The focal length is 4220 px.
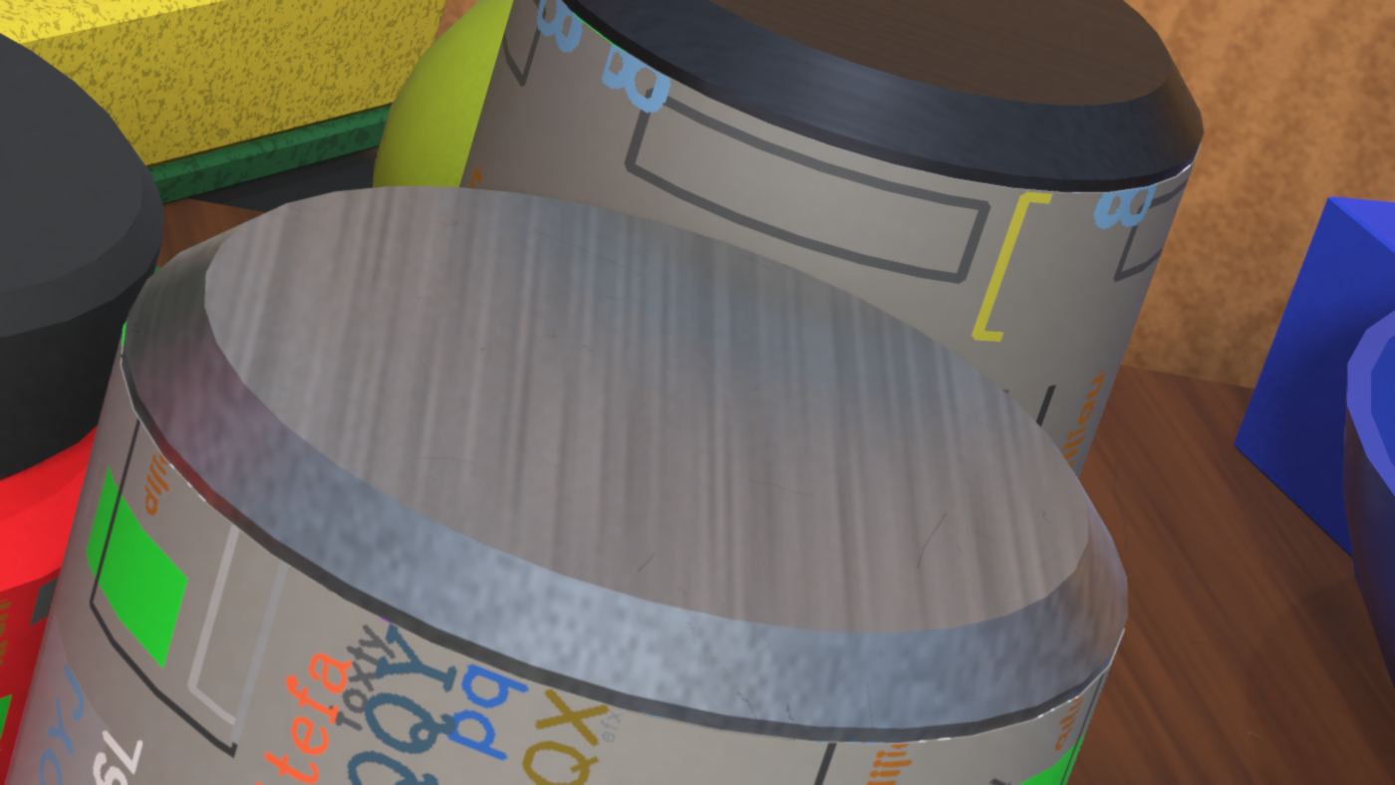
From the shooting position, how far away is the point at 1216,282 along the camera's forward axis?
0.978m

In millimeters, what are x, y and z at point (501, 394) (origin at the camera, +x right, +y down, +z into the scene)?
(-12, 0, 260)

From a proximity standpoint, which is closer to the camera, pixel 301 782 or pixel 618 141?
pixel 301 782

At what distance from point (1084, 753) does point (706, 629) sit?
28.0 centimetres

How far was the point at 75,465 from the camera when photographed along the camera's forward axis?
28.8cm

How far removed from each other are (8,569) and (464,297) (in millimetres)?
36

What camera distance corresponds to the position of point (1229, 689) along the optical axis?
1.781 feet

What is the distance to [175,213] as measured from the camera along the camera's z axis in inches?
22.93

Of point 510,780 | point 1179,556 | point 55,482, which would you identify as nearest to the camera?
point 510,780

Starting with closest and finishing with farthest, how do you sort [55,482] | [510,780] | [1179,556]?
[510,780] → [55,482] → [1179,556]

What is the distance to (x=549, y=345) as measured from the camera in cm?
26.9

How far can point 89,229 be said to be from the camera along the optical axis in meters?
0.282

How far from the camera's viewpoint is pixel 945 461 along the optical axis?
0.887ft

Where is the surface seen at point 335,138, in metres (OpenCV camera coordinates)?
(-0.053, -0.037, 0.612)

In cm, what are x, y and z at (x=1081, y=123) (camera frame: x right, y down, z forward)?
(2.8, -1.9, 30.4)

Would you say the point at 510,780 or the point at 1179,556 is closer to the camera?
the point at 510,780

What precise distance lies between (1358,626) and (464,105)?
0.145 m

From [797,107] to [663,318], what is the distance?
1.01 inches

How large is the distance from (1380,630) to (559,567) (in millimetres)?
270

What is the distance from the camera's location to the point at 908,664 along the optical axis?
0.246 m

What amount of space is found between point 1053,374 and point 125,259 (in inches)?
2.80

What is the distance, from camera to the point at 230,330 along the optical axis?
0.843 feet

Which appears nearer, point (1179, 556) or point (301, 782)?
point (301, 782)
